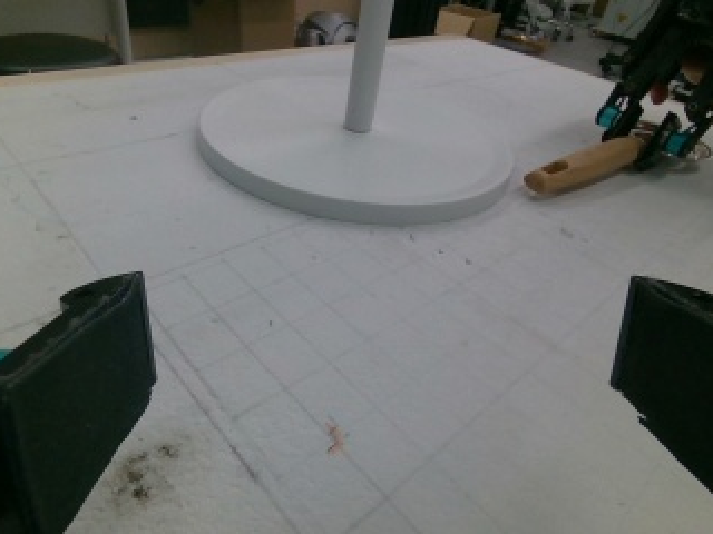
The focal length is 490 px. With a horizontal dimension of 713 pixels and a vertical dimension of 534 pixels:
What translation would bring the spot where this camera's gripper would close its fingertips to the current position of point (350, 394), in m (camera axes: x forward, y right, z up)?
(0.050, -0.006, -0.036)

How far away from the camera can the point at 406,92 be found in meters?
0.409

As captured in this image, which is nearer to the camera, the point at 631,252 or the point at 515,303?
the point at 515,303

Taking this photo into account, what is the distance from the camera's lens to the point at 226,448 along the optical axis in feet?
0.462

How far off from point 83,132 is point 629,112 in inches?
15.06

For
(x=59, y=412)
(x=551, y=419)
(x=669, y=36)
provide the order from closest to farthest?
(x=59, y=412) → (x=551, y=419) → (x=669, y=36)

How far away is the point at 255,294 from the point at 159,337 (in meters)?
0.042

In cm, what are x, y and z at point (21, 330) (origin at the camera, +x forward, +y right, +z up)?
(16.4, -11.8, -2.2)

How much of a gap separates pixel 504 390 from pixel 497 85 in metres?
0.420

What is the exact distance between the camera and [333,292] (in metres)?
0.206

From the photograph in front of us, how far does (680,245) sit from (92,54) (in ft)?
3.802

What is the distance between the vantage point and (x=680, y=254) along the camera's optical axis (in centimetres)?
27.6

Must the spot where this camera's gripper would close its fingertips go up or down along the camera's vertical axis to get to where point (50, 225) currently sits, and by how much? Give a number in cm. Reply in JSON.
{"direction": "up", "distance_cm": 2.6}

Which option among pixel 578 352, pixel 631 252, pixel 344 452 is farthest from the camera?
pixel 631 252

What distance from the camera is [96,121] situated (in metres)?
0.309

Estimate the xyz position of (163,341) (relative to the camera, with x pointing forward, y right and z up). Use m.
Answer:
(0.170, -0.069, -0.027)

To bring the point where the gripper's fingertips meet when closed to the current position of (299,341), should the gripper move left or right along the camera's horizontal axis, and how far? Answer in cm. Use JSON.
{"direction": "left", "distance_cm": 2.6}

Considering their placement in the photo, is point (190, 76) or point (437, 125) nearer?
point (437, 125)

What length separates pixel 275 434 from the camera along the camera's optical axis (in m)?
0.147

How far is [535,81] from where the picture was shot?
0.552 meters

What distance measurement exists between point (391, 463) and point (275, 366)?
5.1 cm

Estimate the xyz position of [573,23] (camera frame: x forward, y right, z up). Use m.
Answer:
(3.686, 1.627, 1.833)

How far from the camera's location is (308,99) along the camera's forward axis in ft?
1.187

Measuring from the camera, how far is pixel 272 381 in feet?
0.536

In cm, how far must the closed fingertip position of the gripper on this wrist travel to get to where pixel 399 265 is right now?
11.5

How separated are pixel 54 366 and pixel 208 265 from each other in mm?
151

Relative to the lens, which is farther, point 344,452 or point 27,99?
point 27,99
